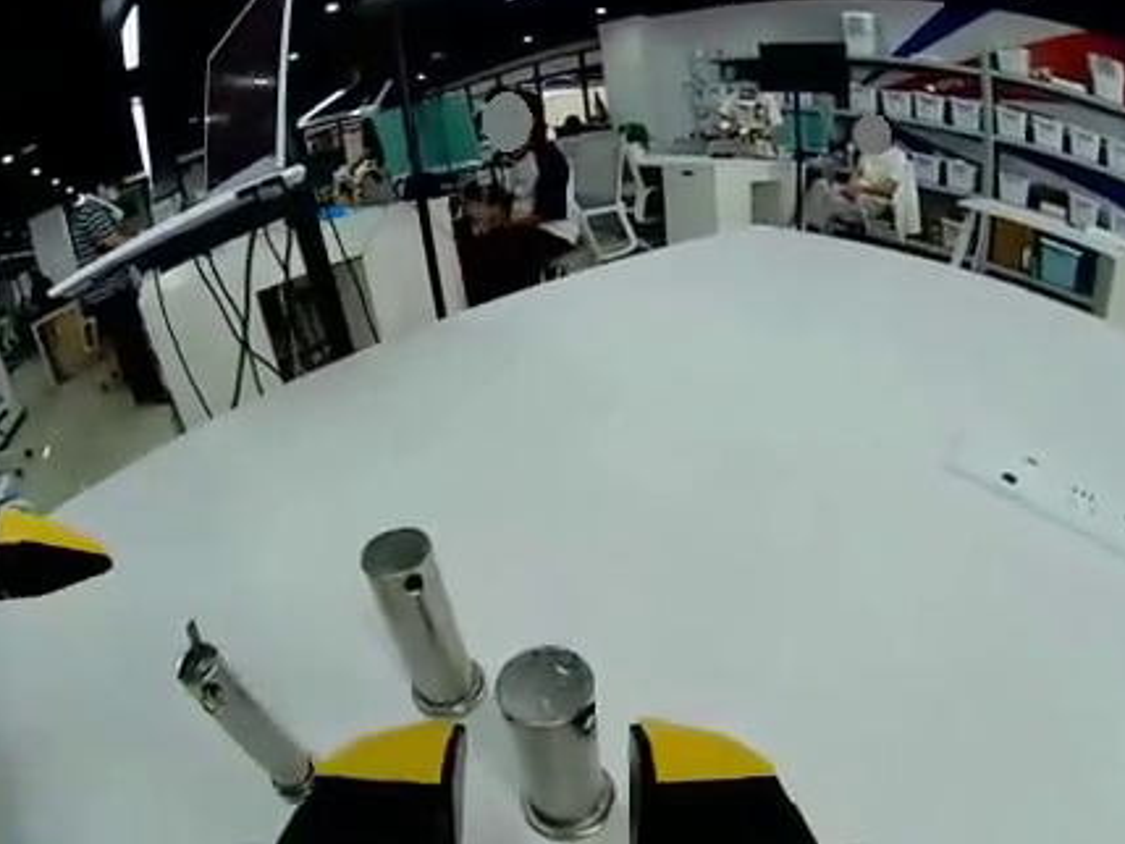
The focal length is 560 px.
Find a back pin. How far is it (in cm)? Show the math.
Location: (423, 622)
Edges: (391, 636), (452, 612)
Size in the image = sqrt((452 - 391)^2 + (636 - 612)^2) = 66 px
Physical size ≈ 1.8 cm
Depth = focal length * physical size / size in the image = 560 * 1.8 / 66 = 15.3 cm
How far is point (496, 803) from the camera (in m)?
0.141
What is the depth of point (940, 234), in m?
3.273
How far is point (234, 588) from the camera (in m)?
0.234
